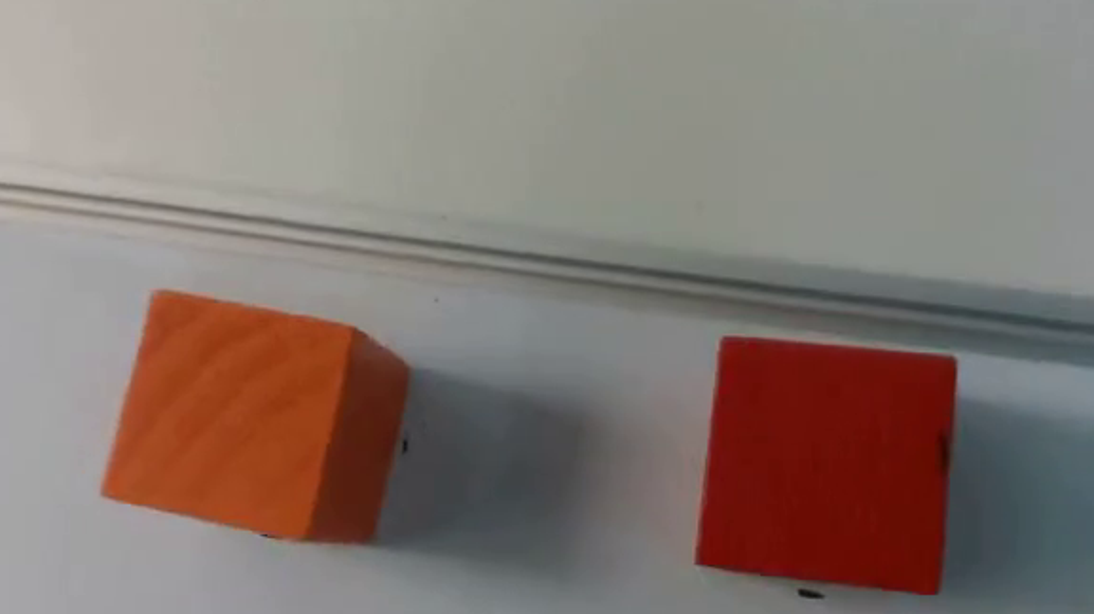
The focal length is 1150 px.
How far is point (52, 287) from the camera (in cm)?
31.9
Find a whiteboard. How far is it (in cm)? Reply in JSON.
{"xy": [924, 129], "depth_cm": 29.3}
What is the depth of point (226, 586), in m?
0.30
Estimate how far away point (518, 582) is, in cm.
28.9
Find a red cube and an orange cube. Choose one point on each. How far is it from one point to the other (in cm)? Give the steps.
Red cube: at (831, 436), depth ≈ 22.9 cm
Orange cube: at (262, 414), depth ≈ 25.0 cm
Offset across the image ≈ 11.8 cm
Depth offset = 25.0 - 22.9 = 2.1 cm
Distance = √(offset across the image² + depth offset²) = √(11.8² + 2.1²) = 12.0 cm
